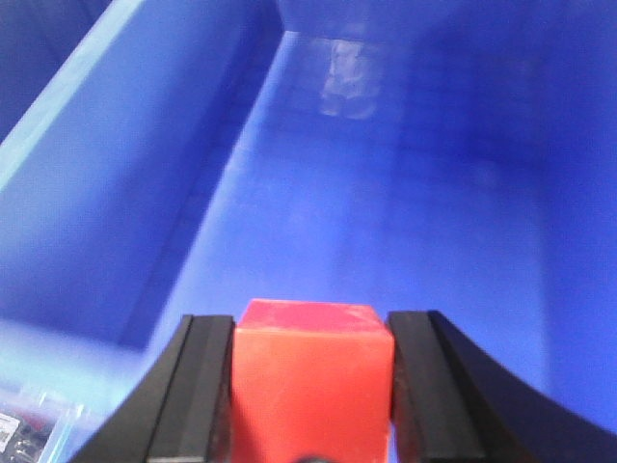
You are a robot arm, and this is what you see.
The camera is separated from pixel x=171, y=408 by 81 mm.
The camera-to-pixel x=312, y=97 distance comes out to 505 mm.
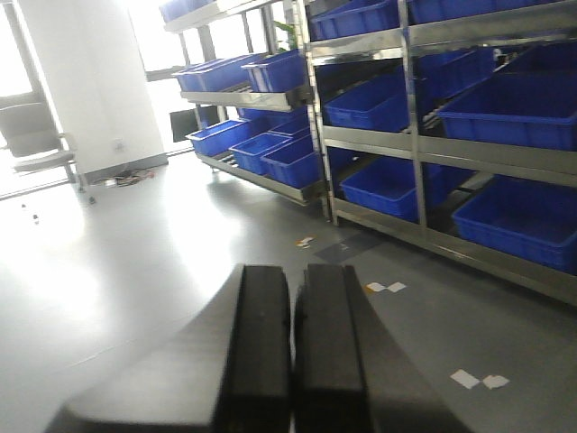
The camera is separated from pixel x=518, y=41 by 1292 mm.
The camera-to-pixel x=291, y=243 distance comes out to 2372 mm.
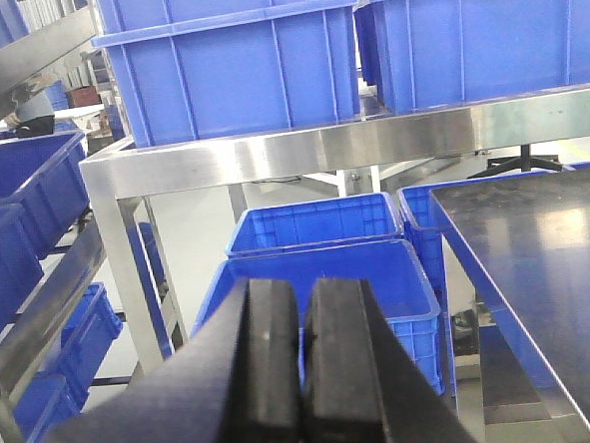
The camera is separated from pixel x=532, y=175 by 630 mm.
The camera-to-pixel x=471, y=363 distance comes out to 703 mm.
